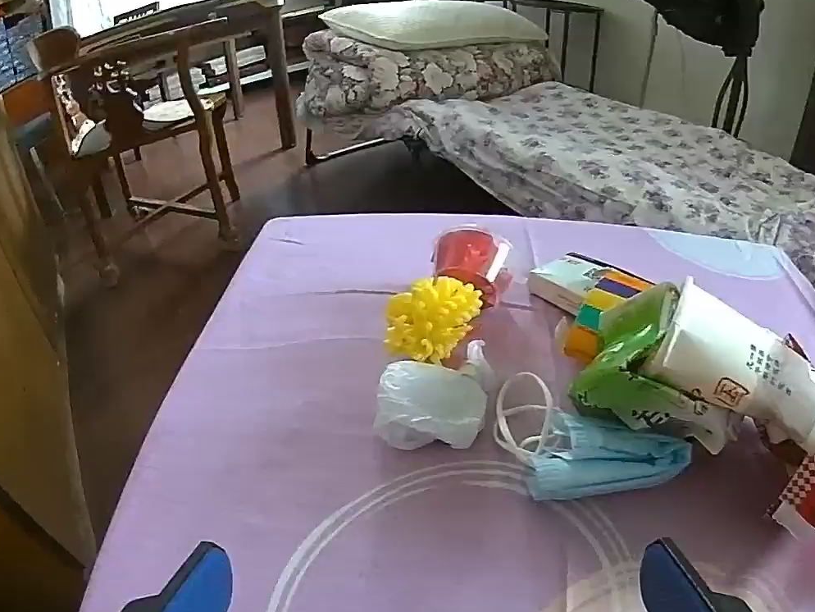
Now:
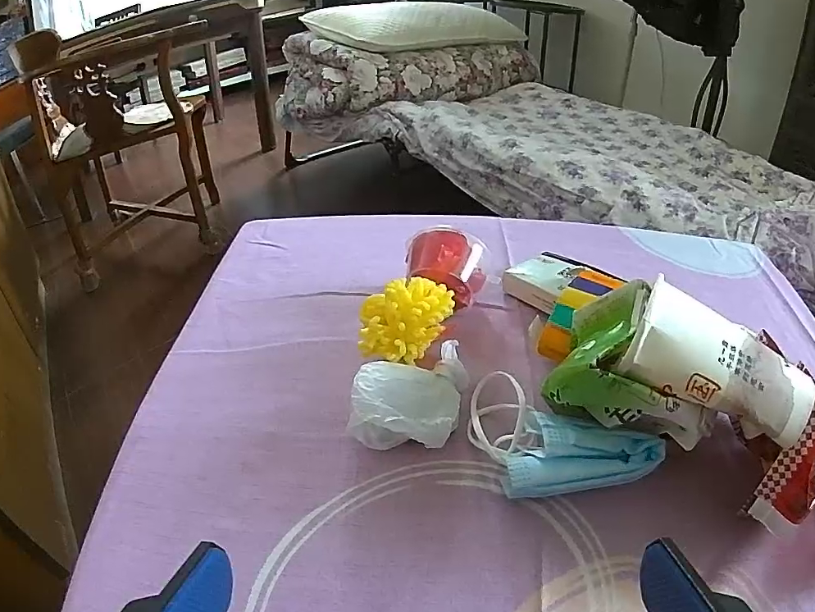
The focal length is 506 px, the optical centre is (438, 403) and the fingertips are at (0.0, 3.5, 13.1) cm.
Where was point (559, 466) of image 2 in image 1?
[586, 468]
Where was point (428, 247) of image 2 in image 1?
[454, 246]
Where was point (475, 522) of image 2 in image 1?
[501, 523]
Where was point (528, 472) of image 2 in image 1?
[555, 474]
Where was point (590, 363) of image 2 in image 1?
[620, 366]
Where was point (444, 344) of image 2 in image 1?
[471, 344]
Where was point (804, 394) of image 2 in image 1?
out of view
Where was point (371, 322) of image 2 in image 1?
[397, 321]
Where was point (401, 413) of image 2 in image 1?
[428, 412]
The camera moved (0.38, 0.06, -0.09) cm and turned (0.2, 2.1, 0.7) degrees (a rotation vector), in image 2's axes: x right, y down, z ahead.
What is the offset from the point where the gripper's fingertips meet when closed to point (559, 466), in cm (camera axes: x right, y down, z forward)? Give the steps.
In image 1: (586, 468)
Lens distortion: small
Without the rotation = (586, 468) rotated by (-0.2, -2.1, -0.7) degrees = (567, 467)
Shift in x = 567 - 559 = 8 px, too small to triangulate
Depth by eye ≈ 20.0 cm
Right of the camera = (x - centre x) × depth / focal length = (559 - 438) × 20.0 / 506 = 4.8 cm
Down from the camera = (y - centre y) × depth / focal length = (466 - 403) × 20.0 / 506 = 2.5 cm
Offset = (right, down, depth) - fingertips = (4.8, 2.5, 20.0) - (0.0, 3.5, 13.1) = (4.8, -1.0, 6.9) cm
Is that point where the fingertips would close? no
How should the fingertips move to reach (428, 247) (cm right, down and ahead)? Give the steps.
In image 1: (454, 246)
Lens distortion: small
Without the rotation = (454, 246) rotated by (-0.2, -2.1, -0.7) degrees = (434, 248)
Shift in x = 434 - 428 = 6 px, too small to triangulate
Depth by eye ≈ 28.4 cm
Right of the camera ≈ -0.6 cm
Down from the camera ≈ -9.1 cm
Offset = (right, down, depth) - fingertips = (-0.6, -9.1, 28.4) - (0.0, 3.5, 13.1) = (-0.6, -12.6, 15.3) cm
Is that point where the fingertips would close? no
